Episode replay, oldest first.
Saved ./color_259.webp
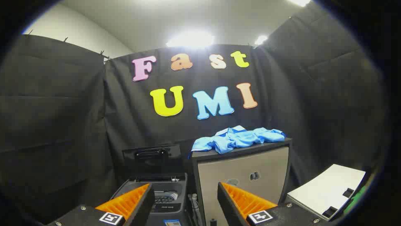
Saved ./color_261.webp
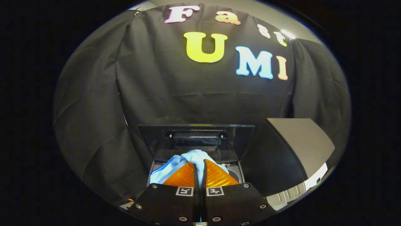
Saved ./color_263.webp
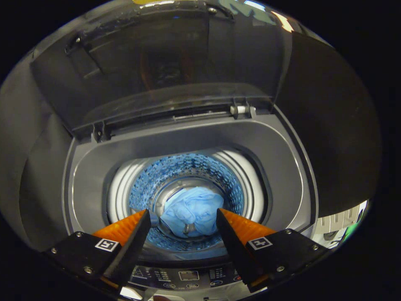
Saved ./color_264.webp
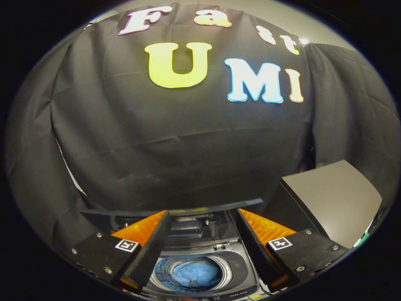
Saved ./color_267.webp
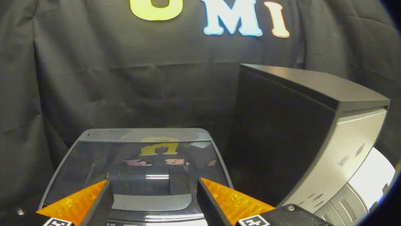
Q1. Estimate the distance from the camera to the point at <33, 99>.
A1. 54.5 cm

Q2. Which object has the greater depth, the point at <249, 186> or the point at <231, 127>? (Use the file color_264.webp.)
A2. the point at <249, 186>

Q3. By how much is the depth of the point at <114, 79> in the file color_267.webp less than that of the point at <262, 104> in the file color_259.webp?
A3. 61.7 cm

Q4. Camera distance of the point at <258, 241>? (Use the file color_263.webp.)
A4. 6.6 cm

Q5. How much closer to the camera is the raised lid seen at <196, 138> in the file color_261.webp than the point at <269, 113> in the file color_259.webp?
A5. 103.5 cm

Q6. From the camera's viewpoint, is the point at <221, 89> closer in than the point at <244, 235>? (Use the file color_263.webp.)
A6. no

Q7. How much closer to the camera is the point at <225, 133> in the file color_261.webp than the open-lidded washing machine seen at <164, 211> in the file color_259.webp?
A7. 9.9 cm

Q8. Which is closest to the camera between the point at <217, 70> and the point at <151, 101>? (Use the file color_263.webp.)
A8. the point at <217, 70>

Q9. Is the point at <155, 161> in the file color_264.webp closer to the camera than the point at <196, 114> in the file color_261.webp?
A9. yes

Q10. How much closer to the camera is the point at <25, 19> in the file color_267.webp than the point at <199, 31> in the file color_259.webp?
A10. 192.3 cm

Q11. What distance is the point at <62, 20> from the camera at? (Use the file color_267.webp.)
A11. 51.9 cm

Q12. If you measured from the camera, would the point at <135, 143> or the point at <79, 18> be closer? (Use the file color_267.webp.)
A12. the point at <135, 143>

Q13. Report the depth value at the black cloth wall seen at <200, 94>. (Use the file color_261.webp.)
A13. 71.6 cm

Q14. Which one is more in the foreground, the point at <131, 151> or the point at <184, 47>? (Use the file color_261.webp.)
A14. the point at <184, 47>

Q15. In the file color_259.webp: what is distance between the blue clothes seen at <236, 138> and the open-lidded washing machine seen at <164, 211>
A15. 46.0 cm

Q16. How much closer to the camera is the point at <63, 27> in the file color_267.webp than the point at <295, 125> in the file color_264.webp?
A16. 24.2 cm

